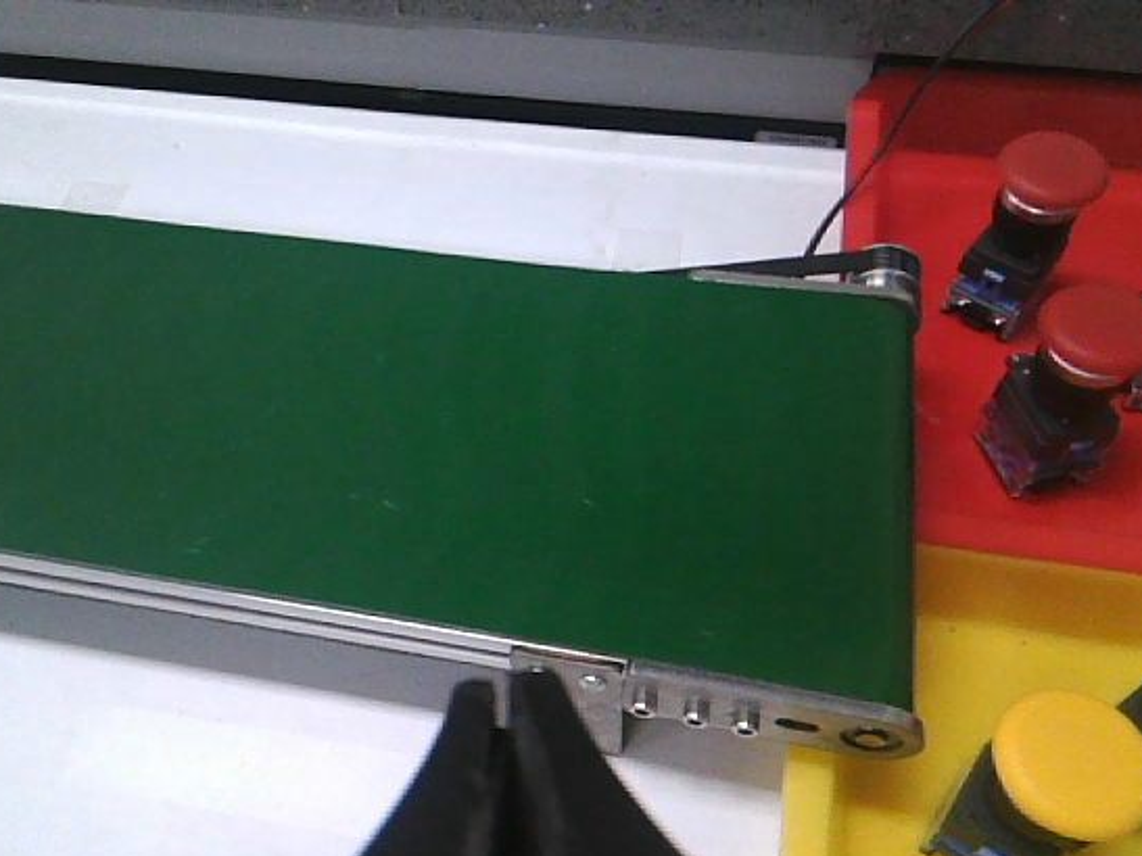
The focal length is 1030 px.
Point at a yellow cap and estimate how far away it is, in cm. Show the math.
Location: (1078, 771)
Endpoints: (1075, 694), (1075, 838)
Apparent span = 838 - 694 = 144 px
True span ~ 3.6 cm
Distance from the camera = focal length * true span / apparent span = 1030 * 3.6 / 144 = 25.8 cm
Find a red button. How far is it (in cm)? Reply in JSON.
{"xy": [1055, 172], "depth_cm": 37.2}
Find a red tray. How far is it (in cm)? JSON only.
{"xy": [925, 199], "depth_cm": 47.9}
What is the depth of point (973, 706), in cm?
34.3
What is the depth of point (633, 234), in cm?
48.0
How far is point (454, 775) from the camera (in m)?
0.089
